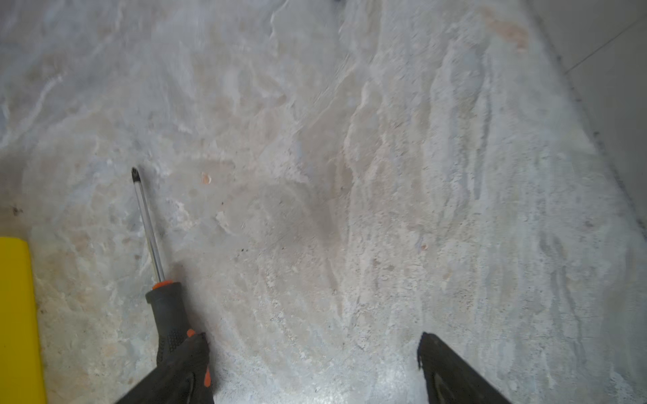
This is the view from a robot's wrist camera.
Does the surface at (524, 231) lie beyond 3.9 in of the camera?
yes
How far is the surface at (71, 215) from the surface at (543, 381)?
about 16.2 in
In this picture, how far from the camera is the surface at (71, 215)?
about 7.9 in
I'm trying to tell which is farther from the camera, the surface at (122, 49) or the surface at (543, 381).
the surface at (122, 49)
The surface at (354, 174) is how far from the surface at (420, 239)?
about 3.0 in
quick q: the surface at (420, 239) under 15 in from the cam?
yes
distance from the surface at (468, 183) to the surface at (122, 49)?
about 13.6 in
